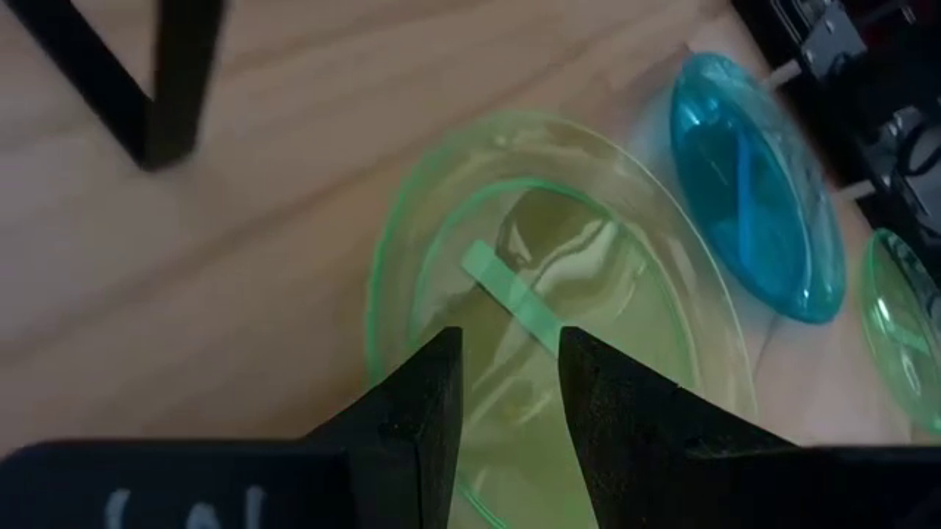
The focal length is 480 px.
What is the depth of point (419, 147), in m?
0.147
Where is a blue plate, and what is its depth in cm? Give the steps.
Pixel: (750, 171)
Endpoints: (680, 75), (835, 314)
Size in the image = √((835 − 680)² + (314 − 75)²) = 285 px
True size ≈ 15.7 cm
Distance from the camera = focal length × true size ÷ size in the image = 480 × 15.7 ÷ 285 = 26.4 cm
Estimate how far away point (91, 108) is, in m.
0.101
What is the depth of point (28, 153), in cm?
9.3
